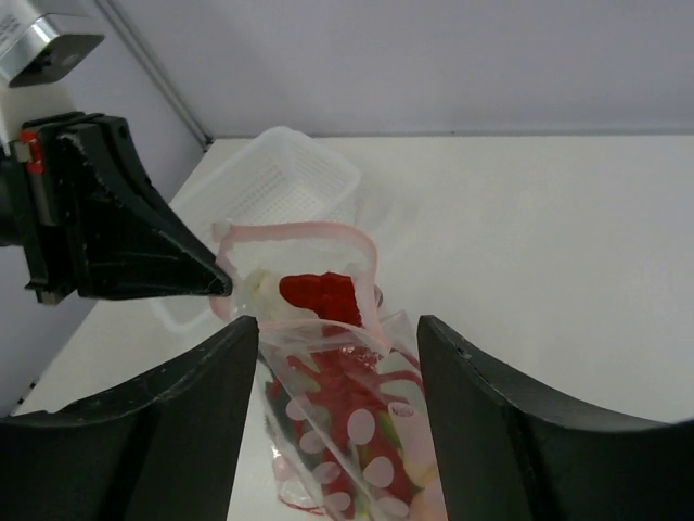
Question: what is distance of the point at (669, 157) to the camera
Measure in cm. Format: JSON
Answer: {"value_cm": 58.3}

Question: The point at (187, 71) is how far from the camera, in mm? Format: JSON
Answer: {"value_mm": 900}

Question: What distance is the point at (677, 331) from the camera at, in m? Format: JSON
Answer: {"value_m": 0.454}

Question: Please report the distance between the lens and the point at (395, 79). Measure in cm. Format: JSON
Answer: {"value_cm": 73.2}

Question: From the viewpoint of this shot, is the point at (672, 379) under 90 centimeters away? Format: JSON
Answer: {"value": true}

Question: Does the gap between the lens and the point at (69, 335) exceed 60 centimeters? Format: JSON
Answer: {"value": true}

